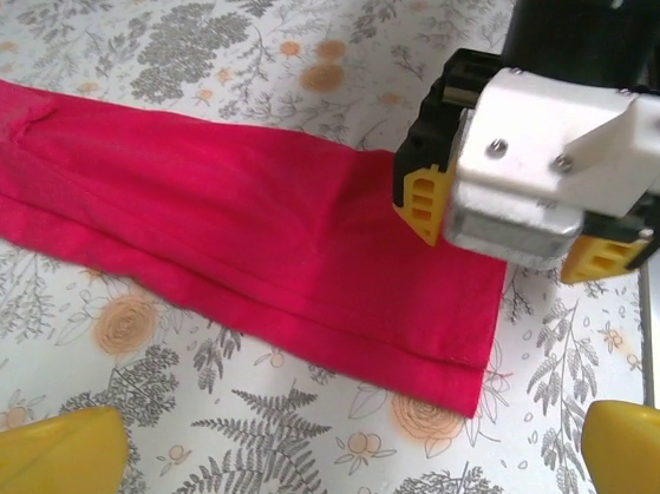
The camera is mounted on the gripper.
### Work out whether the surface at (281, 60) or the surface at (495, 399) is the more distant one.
the surface at (281, 60)

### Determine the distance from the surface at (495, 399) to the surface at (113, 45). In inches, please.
18.6 inches

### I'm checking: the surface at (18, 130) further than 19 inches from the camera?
nope

